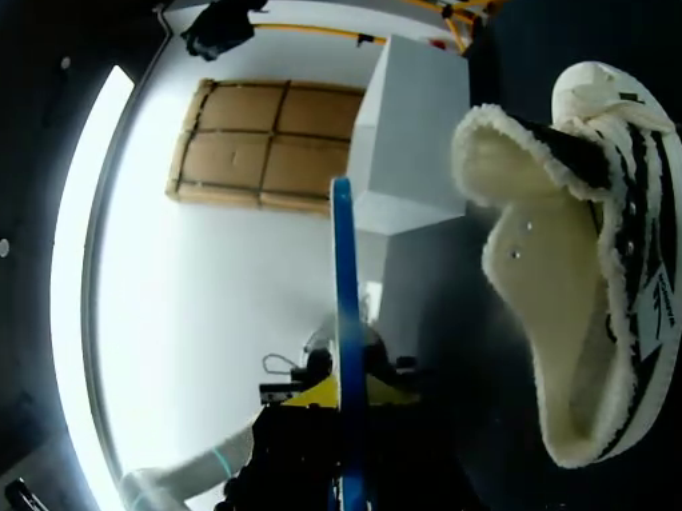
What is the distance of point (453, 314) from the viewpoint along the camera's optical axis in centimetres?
35.1

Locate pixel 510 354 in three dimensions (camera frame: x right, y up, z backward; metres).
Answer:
(0.160, -0.091, -0.220)

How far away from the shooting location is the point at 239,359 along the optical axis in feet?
4.814

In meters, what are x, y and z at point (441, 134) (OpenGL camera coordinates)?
(0.138, 0.173, -0.355)

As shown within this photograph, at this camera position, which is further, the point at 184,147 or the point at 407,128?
the point at 184,147

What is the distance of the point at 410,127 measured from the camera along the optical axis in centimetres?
35.0

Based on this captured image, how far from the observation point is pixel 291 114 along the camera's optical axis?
57.71 inches

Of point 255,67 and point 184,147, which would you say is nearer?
point 184,147

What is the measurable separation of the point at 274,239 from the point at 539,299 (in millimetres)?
1485

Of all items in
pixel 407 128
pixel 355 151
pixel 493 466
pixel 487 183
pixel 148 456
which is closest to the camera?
pixel 487 183

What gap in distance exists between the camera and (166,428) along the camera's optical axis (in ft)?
4.473

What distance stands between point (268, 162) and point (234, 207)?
32.2 cm

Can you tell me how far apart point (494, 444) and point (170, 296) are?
1.699 m

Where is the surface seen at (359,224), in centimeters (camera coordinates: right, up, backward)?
(4.1, 6.9, -63.4)

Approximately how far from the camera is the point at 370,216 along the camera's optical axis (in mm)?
516

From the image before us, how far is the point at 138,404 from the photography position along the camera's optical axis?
134.9 cm

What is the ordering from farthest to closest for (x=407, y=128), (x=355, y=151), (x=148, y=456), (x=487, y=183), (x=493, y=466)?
(x=148, y=456) > (x=355, y=151) > (x=407, y=128) > (x=493, y=466) > (x=487, y=183)

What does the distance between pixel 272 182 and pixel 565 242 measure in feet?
4.775

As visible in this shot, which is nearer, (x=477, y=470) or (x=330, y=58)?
(x=477, y=470)

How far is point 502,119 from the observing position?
84mm

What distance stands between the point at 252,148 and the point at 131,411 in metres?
1.919

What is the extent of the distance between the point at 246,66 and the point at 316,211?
1.210 metres

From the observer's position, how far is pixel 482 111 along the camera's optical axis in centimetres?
9.3
